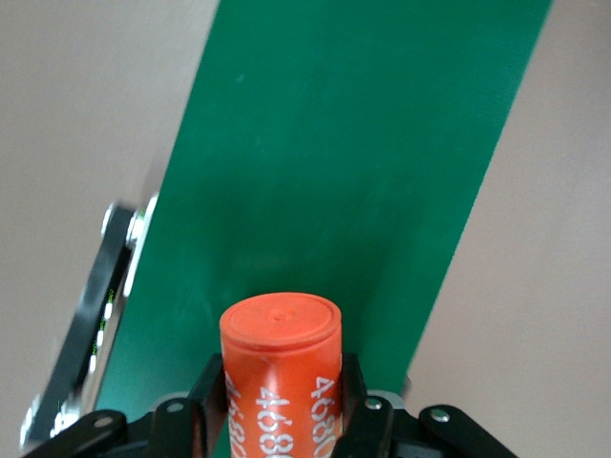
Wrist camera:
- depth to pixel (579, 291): 30.0cm.
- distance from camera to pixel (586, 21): 26.4cm.
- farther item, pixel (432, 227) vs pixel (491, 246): Pixel (491, 246).
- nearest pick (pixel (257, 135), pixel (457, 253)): Pixel (257, 135).
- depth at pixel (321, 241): 18.0cm.
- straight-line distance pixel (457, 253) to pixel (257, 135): 18.3cm.
